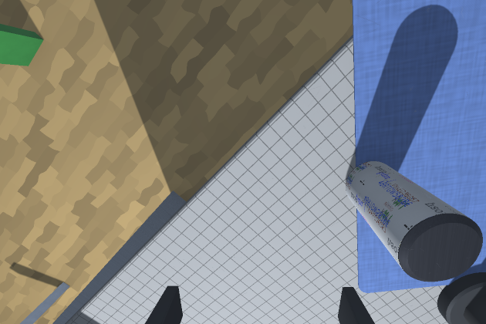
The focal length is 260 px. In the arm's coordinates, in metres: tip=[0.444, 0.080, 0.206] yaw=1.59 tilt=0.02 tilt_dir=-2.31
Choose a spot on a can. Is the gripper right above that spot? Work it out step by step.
Can: pixel (414, 223)
Where the gripper would land: (263, 182)
Gap right in the image ≈ 0.098 m
Gap up in the image ≈ 0.019 m, ignoring height (the point only appears below the landing spot because of the viewpoint)
Image right, in the arm's axes = (cos(yaw), sin(yaw)) = (cos(1.59), sin(1.59)) = (-0.019, 1.000)
Image up, in the arm's axes = (-sin(yaw), cos(yaw)) = (-1.000, -0.019)
Move = gap right * image right + gap up * image up = 0.098 * (-0.019, 1.000) + 0.019 * (-1.000, -0.019) = (-0.021, 0.098) m
Goal = tip + move = (0.444, 0.080) + (-0.021, 0.098) = (0.423, 0.178) m
Length of the move = sqrt((-0.021)^2 + 0.098^2) = 0.100 m
Lined up (within 0.02 m)? 0.100 >= 0.02, so no
